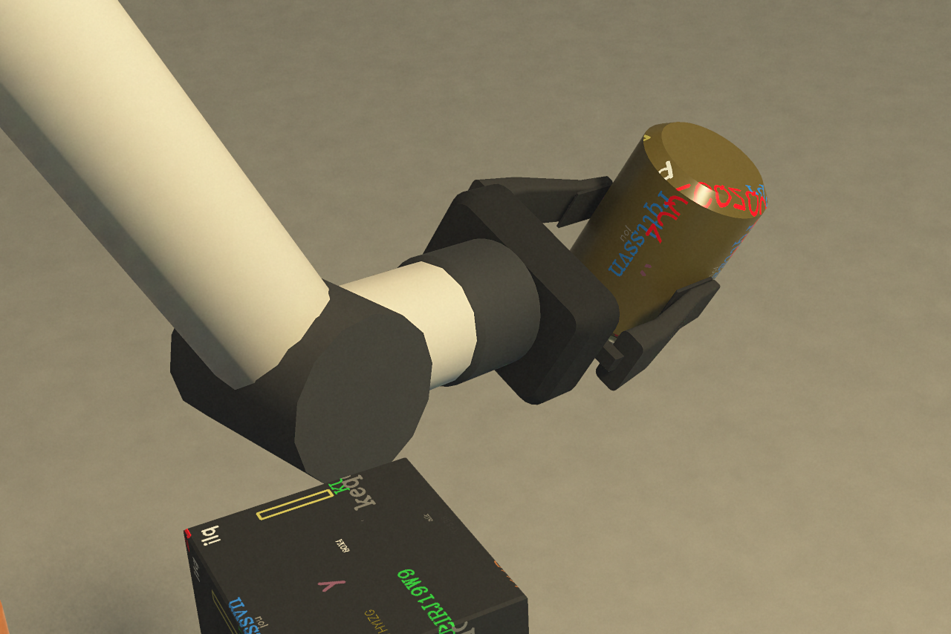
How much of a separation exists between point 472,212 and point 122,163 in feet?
0.68

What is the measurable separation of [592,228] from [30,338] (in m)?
1.64

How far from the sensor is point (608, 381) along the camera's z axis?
0.64 metres

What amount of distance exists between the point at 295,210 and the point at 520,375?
1949mm

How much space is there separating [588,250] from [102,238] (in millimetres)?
291

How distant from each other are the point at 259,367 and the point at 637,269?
23.6 centimetres

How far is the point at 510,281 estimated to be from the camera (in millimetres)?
593

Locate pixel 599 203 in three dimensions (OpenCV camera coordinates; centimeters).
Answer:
(6.0, -5.5, 72.0)

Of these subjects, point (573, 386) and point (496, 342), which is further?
point (573, 386)

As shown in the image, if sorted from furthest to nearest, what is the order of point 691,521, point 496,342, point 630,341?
point 691,521, point 630,341, point 496,342

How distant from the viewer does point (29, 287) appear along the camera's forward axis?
2327 millimetres

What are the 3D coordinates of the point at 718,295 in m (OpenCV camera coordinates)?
(0.360, -0.033, 2.214)

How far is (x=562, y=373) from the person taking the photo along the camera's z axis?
613 mm

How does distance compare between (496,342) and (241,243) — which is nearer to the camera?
(241,243)

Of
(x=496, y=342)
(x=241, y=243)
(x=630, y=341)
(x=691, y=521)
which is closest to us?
(x=241, y=243)

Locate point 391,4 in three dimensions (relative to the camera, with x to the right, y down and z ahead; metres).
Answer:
(-0.198, -0.736, 3.508)

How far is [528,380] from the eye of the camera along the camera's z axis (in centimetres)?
62.1

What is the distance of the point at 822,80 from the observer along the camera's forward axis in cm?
296.0

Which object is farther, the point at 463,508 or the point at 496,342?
the point at 463,508

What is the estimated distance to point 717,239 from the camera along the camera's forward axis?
0.67 m

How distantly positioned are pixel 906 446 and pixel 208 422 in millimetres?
896

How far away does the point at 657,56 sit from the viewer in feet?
10.23

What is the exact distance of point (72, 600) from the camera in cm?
166.4
